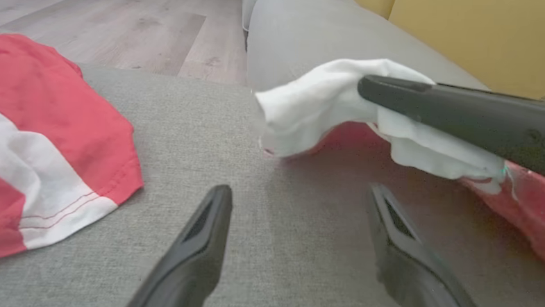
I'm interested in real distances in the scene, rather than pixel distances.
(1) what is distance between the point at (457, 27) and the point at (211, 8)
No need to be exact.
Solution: Around 1811 mm.
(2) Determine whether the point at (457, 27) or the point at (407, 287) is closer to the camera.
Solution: the point at (407, 287)
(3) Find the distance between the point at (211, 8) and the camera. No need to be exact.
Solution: Around 2424 mm.
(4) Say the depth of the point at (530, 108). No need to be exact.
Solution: Approximately 113 mm.
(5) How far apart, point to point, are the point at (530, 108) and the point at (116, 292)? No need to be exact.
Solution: Looks like 184 mm.
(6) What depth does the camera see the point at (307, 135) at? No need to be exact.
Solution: 160 mm or so.
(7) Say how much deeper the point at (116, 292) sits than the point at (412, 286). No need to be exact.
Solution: About 83 mm.
